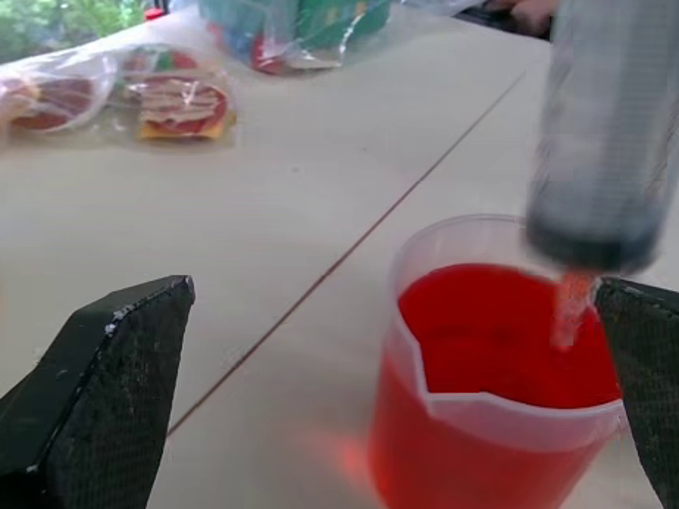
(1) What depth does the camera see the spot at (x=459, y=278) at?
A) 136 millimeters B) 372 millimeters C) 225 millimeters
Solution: C
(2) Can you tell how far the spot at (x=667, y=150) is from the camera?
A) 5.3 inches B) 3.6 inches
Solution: A
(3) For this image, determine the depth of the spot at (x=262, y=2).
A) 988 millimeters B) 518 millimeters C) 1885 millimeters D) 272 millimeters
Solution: B
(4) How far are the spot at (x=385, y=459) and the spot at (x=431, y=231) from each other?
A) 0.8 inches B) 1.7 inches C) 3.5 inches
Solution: C
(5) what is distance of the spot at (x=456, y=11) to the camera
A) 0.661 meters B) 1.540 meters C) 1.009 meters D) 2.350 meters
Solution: A
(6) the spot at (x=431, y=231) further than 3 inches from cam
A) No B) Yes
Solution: B
